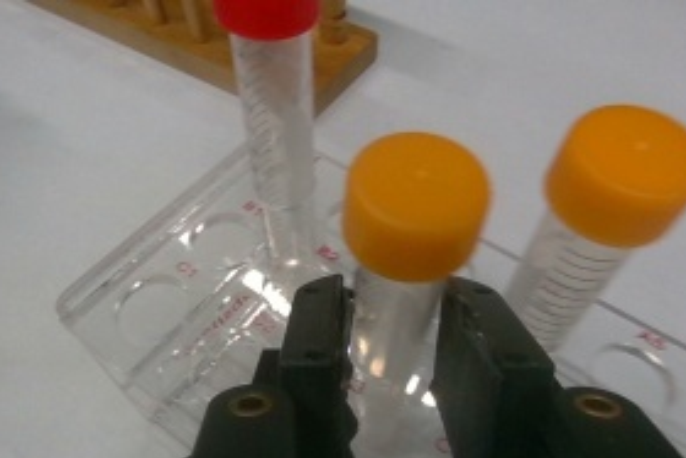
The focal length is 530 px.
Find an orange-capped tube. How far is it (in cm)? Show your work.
Pixel: (628, 175)
Endpoints: (549, 175), (630, 250)
Span in pixels = sqrt((630 - 549)^2 + (250 - 175)^2) = 110 px
True span: about 1.7 cm
Distance = focal length * true span / span in pixels = 530 * 1.7 / 110 = 8.2 cm
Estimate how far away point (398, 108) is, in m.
0.268
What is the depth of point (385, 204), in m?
0.073
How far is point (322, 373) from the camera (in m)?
0.073
